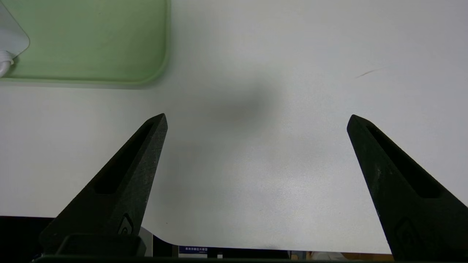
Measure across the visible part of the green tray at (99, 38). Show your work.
Real span ≈ 14.4 cm
Edges: (30, 42), (168, 42)
Apparent span = 168 - 30 = 138 px
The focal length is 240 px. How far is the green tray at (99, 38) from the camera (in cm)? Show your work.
Depth = focal length * real span / apparent span = 240 * 14.4 / 138 = 25.0 cm
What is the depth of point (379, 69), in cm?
23.8
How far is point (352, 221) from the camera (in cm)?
24.8
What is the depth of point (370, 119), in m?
0.241
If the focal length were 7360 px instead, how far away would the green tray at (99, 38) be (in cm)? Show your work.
Depth = focal length * real span / apparent span = 7360 * 14.4 / 138 = 768.0 cm
